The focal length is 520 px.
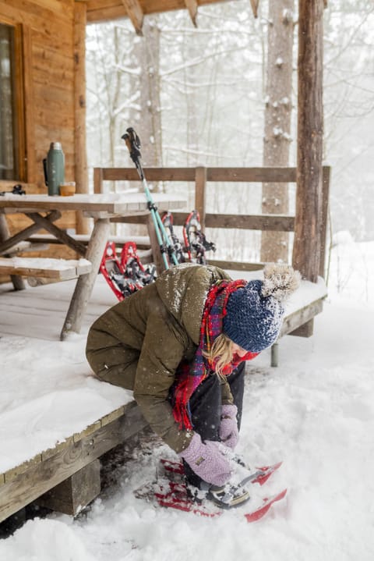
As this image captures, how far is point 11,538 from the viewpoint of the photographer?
2021 mm

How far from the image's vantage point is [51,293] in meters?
5.24

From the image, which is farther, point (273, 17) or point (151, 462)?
point (273, 17)

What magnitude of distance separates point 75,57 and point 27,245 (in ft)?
10.5

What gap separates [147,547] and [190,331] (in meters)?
0.91

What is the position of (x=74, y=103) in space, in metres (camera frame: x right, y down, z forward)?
(-1.53, -2.40, 7.02)

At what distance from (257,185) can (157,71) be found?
9521 mm

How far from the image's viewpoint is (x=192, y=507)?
2.42m

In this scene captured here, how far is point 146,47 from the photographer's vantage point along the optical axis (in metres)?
11.5

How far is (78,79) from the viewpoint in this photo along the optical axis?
6977 mm

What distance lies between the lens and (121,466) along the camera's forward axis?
9.70 ft

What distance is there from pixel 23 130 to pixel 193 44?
500 inches

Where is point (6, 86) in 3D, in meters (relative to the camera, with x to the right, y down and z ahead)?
(-2.13, -2.28, 6.11)

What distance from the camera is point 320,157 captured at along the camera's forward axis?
4930 mm

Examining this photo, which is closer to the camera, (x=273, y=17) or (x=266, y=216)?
(x=266, y=216)

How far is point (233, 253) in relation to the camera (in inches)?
419

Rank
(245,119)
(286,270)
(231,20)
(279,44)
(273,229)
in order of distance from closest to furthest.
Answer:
1. (286,270)
2. (273,229)
3. (279,44)
4. (231,20)
5. (245,119)

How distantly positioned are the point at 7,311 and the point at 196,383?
2.70m

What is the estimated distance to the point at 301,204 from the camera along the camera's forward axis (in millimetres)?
5008

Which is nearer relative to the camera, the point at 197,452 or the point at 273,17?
the point at 197,452

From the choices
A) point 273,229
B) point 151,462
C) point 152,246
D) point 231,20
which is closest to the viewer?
point 151,462

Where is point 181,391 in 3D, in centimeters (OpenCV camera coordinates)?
(-2, 50, 236)

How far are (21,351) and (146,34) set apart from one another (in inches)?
396
